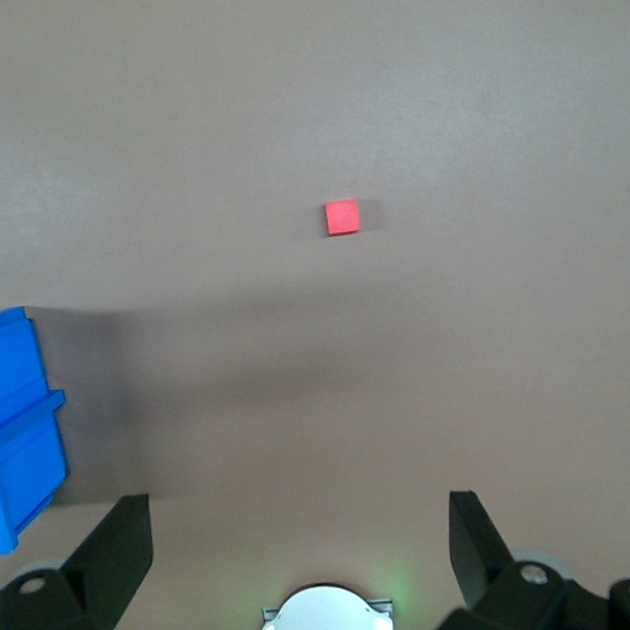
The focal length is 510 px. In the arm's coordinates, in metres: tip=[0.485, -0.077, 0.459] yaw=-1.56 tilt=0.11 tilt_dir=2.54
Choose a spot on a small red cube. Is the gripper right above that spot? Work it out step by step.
Small red cube: at (344, 213)
Spot straight below the gripper: (345, 287)
Offset right in the image ≈ 0.000 m
Offset up in the image ≈ 0.088 m
Image right, in the arm's axes = (cos(yaw), sin(yaw)) = (cos(-1.56), sin(-1.56)) = (0.011, -1.000)
Image up, in the arm's axes = (-sin(yaw), cos(yaw)) = (1.000, 0.011)
Move = offset right · image right + offset up · image up = 0.000 · (0.011, -1.000) + 0.088 · (1.000, 0.011) = (0.088, 0.001) m
Goal = tip + move = (0.485, -0.077) + (0.088, 0.001) = (0.573, -0.076) m
Distance to move = √(0.088² + 0.001²) = 0.088 m
Lined up (within 0.02 m)? 0.088 ≥ 0.02, so no
